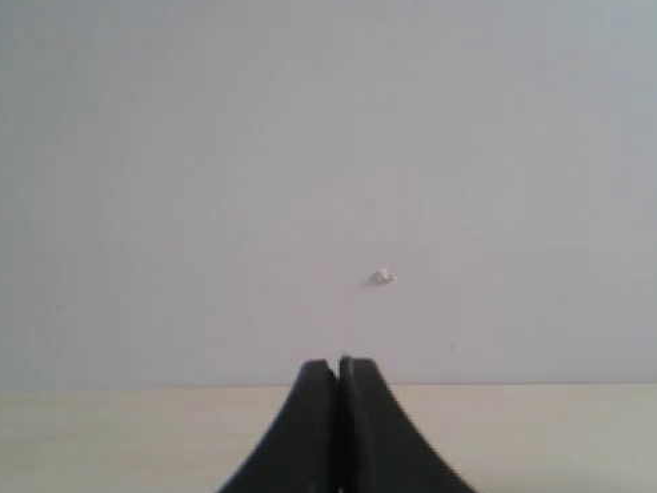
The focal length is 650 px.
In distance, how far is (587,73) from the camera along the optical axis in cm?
67.5

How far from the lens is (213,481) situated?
0.560 m

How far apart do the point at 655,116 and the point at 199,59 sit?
0.476 metres

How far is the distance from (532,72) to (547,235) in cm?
17.6

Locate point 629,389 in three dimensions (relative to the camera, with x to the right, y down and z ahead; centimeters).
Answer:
(34.9, 16.6, 76.9)

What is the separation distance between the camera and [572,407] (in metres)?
0.718

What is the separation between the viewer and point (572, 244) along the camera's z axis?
0.726 meters

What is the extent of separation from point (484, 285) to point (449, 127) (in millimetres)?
182

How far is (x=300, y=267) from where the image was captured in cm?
70.6

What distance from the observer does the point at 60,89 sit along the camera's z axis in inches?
25.04

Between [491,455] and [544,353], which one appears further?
[544,353]

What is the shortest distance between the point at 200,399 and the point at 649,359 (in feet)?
1.694

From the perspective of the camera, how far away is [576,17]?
65.8cm

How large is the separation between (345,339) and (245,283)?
0.424 feet

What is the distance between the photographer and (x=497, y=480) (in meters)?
0.575

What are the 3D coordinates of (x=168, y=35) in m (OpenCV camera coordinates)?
(-0.154, -0.203, 0.630)

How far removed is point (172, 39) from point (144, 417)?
0.374 metres

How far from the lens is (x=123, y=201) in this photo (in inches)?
26.42

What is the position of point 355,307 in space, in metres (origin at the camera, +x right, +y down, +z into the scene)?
(0.029, 0.067, 0.725)

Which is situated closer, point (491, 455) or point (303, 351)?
point (491, 455)
